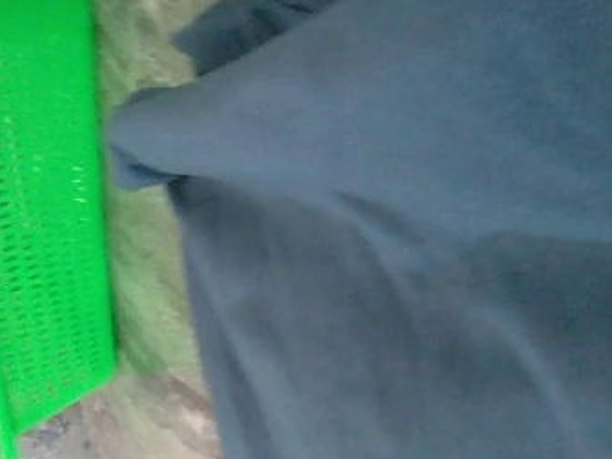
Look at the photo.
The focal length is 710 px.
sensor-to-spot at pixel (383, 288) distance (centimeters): 17.0
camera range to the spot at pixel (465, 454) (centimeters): 15.4
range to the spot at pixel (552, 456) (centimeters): 13.6
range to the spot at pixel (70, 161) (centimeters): 40.9
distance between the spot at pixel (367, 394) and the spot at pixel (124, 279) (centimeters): 30.5
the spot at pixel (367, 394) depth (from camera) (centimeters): 17.7
